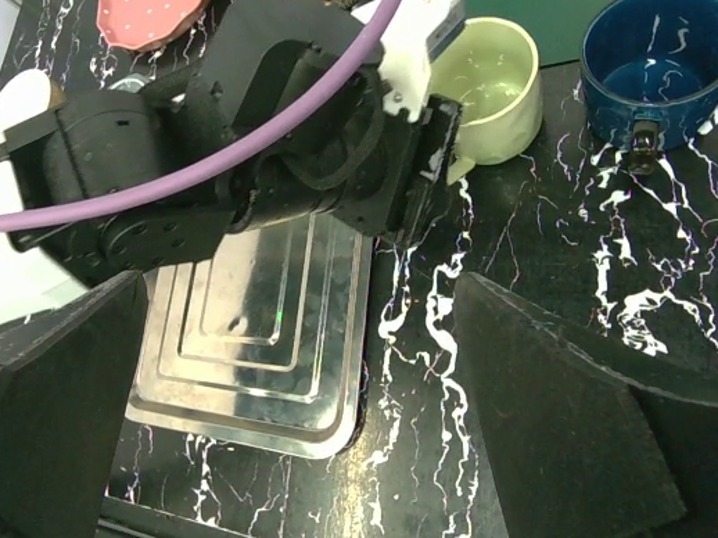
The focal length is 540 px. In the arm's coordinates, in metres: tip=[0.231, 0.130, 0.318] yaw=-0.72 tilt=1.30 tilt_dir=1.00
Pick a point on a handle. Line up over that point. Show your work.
Handle: pixel (646, 132)
Where the gripper would land: (492, 380)
Error right in the picture ≈ 0.126 m
Error up in the picture ≈ 0.138 m
Picture right, in the arm's axes = (cos(yaw), sin(yaw)) = (cos(-0.72), sin(-0.72)) = (0.752, -0.659)
Picture up, in the arm's axes = (-sin(yaw), cos(yaw)) = (0.659, 0.752)
Move = error right * picture right + error up * picture up = 0.126 * (0.752, -0.659) + 0.138 * (0.659, 0.752) = (0.186, 0.021) m
Goal = tip + move = (0.231, 0.130) + (0.186, 0.021) = (0.417, 0.151) m
Distance to move = sqrt(0.186^2 + 0.021^2) = 0.187 m
Lined up already (within 0.02 m)? 0.187 >= 0.02, so no
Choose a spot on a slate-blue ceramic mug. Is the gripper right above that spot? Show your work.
Slate-blue ceramic mug: pixel (661, 50)
Where the gripper would land: (492, 380)
Error right in the picture ≈ 0.155 m
Error up in the picture ≈ 0.219 m
Picture right, in the arm's axes = (cos(yaw), sin(yaw)) = (cos(-0.72), sin(-0.72)) = (0.752, -0.659)
Picture up, in the arm's axes = (-sin(yaw), cos(yaw)) = (0.659, 0.752)
Move = error right * picture right + error up * picture up = 0.155 * (0.752, -0.659) + 0.219 * (0.659, 0.752) = (0.261, 0.063) m
Goal = tip + move = (0.231, 0.130) + (0.261, 0.063) = (0.492, 0.193) m
Distance to move = sqrt(0.261^2 + 0.063^2) = 0.268 m
Lined up (within 0.02 m)? 0.268 >= 0.02, so no
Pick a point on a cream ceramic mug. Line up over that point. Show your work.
Cream ceramic mug: pixel (488, 70)
Where the gripper would land: (492, 380)
Error right in the picture ≈ 0.034 m
Error up in the picture ≈ 0.242 m
Picture right, in the arm's axes = (cos(yaw), sin(yaw)) = (cos(-0.72), sin(-0.72)) = (0.752, -0.659)
Picture up, in the arm's axes = (-sin(yaw), cos(yaw)) = (0.659, 0.752)
Move = error right * picture right + error up * picture up = 0.034 * (0.752, -0.659) + 0.242 * (0.659, 0.752) = (0.185, 0.160) m
Goal = tip + move = (0.231, 0.130) + (0.185, 0.160) = (0.416, 0.290) m
Distance to move = sqrt(0.185^2 + 0.160^2) = 0.245 m
Lined up already (within 0.02 m)? 0.245 >= 0.02, so no
